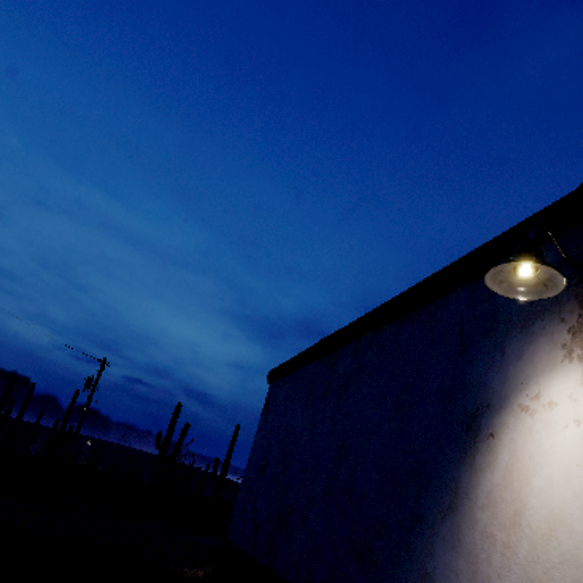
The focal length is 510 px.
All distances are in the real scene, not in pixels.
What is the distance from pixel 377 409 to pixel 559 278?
288 centimetres

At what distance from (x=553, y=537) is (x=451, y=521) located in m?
0.96

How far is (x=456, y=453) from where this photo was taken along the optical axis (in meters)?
3.75

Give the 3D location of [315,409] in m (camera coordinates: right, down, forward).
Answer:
(0.38, 1.74, 7.28)

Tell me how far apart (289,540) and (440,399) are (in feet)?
10.9

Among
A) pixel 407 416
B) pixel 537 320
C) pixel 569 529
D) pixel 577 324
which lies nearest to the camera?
pixel 569 529

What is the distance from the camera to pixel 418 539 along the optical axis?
3749 millimetres

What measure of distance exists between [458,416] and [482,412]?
29 centimetres

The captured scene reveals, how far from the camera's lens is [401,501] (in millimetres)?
4203

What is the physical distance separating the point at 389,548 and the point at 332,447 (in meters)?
2.09

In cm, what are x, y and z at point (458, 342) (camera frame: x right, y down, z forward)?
(149, 46, 437)

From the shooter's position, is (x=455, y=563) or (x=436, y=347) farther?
(x=436, y=347)

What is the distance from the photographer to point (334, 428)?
6.31 m

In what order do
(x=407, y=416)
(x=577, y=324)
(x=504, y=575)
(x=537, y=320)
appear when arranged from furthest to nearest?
1. (x=407, y=416)
2. (x=537, y=320)
3. (x=577, y=324)
4. (x=504, y=575)

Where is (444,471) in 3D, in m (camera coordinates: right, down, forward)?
(1.23, 1.43, 3.80)

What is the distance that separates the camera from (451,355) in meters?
4.38

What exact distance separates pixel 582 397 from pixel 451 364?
1513 millimetres

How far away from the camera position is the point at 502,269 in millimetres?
3089

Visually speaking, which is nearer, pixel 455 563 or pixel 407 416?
pixel 455 563

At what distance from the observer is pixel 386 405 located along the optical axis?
5.18 m

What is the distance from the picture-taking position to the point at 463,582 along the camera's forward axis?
311 centimetres

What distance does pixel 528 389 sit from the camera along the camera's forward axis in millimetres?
3300

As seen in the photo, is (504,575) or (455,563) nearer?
(504,575)
